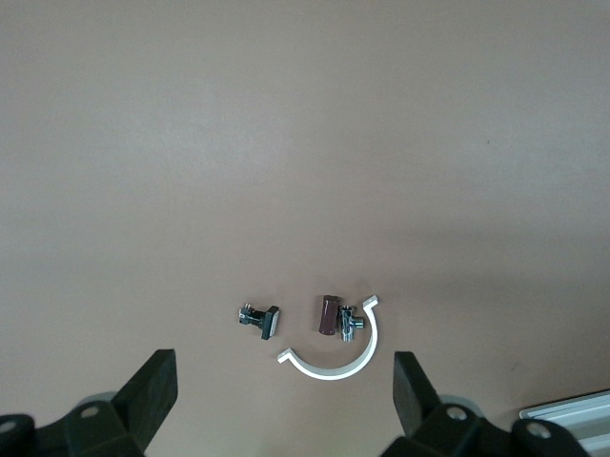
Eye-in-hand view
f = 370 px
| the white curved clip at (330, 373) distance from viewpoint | 63.6 centimetres |
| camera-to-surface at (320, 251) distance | 61.6 centimetres |
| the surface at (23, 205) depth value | 62.8 centimetres |
